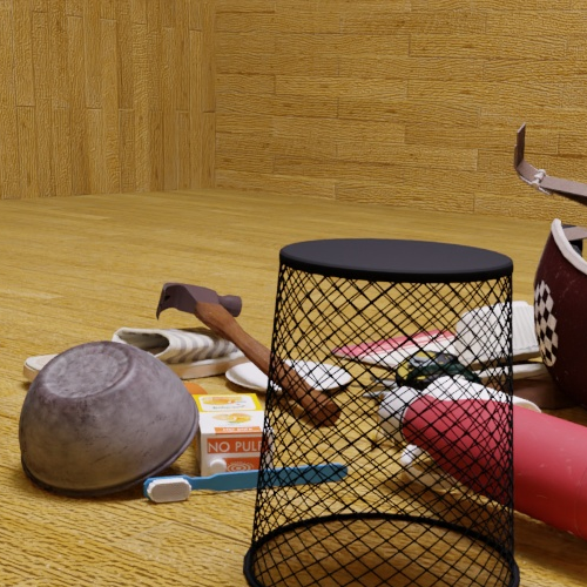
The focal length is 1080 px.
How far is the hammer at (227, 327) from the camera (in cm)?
113.8
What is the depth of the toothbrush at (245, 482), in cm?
84.8
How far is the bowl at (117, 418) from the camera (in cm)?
84.9
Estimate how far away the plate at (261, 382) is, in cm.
117.4
